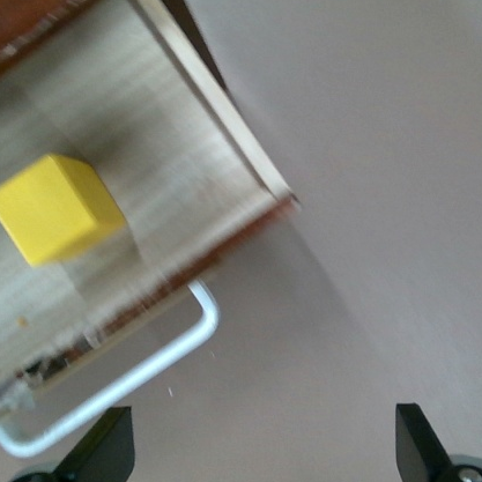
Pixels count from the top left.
**can u tell if the yellow block is left or right of gripper**
Left, no doubt.

**How far is the yellow block from the tool's pointing line, up or down, in the wrist camera image? A rough figure will do.**
Just 7 centimetres up.

**quick check: the handle at (9, 436) left or right of the tool tip**
Left.

**Where along the depth axis is the yellow block, counting from the camera? A rough figure will do.**
26 centimetres from the camera.

